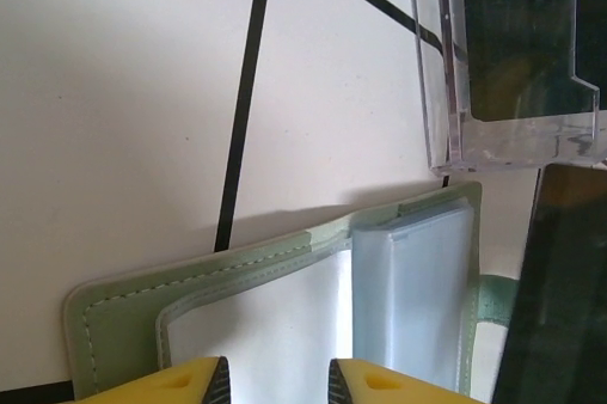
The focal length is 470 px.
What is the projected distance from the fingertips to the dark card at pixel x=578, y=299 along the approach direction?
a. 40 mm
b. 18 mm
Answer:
a.
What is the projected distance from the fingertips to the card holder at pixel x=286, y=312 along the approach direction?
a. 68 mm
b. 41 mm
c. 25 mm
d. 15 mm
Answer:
c.
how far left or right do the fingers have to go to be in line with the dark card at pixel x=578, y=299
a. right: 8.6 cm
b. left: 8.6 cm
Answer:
a.
